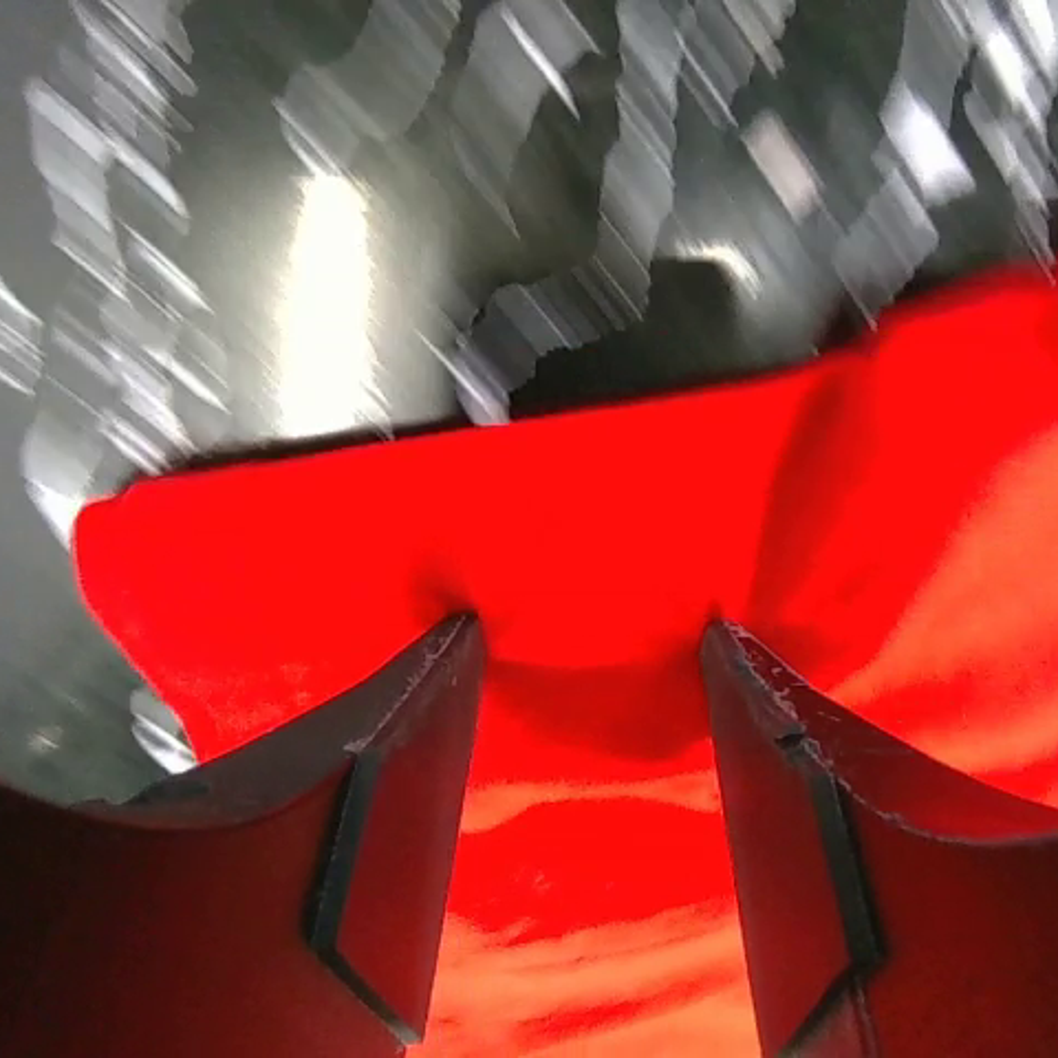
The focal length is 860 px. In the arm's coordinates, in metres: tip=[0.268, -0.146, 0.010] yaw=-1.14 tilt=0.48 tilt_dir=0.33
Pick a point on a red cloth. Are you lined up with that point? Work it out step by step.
Red cloth: pixel (1010, 527)
Going straight down, the gripper lands at: (589, 646)
Error right in the image ≈ 0.069 m
Error up in the image ≈ 0.025 m
Image right, in the arm's axes = (cos(yaw), sin(yaw)) = (cos(-1.14), sin(-1.14)) = (0.418, -0.909)
Image up, in the arm's axes = (-sin(yaw), cos(yaw)) = (0.909, 0.418)
Move = error right * image right + error up * image up = 0.069 * (0.418, -0.909) + 0.025 * (0.909, 0.418) = (0.052, -0.052) m
New position = tip + move = (0.268, -0.146) + (0.052, -0.052) = (0.320, -0.198) m
Distance to move = sqrt(0.052^2 + (-0.052)^2) = 0.074 m
Lined up (within 0.02 m)? 0.074 >= 0.02, so no
